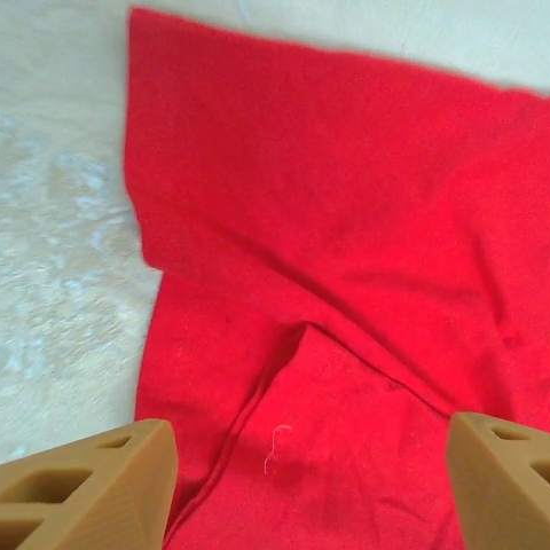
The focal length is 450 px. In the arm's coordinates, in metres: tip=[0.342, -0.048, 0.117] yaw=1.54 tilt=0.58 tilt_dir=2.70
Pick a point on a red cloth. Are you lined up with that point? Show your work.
Red cloth: pixel (395, 245)
Spot straight below the gripper: (247, 369)
Gap right in the image: about 0.068 m
Gap up in the image: about 0.055 m
Image right, in the arm's axes = (cos(yaw), sin(yaw)) = (cos(1.54), sin(1.54)) = (0.031, 1.000)
Image up, in the arm's axes = (-sin(yaw), cos(yaw)) = (-1.000, 0.031)
Move = gap right * image right + gap up * image up = 0.068 * (0.031, 1.000) + 0.055 * (-1.000, 0.031) = (-0.053, 0.070) m
New position = tip + move = (0.342, -0.048) + (-0.053, 0.070) = (0.289, 0.022) m
Distance to move = sqrt((-0.053)^2 + 0.070^2) = 0.088 m
Lined up (within 0.02 m)? 0.088 >= 0.02, so no
